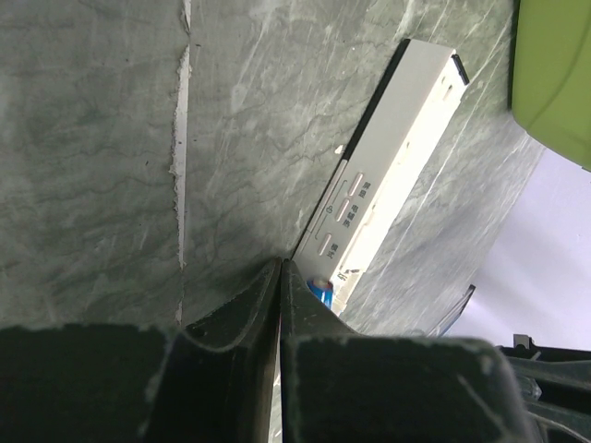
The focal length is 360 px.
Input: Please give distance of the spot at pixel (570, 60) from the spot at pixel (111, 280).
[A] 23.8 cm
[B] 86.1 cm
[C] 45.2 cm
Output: A
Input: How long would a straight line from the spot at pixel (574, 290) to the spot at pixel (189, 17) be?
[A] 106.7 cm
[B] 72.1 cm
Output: B
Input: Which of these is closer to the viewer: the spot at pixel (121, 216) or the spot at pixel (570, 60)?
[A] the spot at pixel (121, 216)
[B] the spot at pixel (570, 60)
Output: A
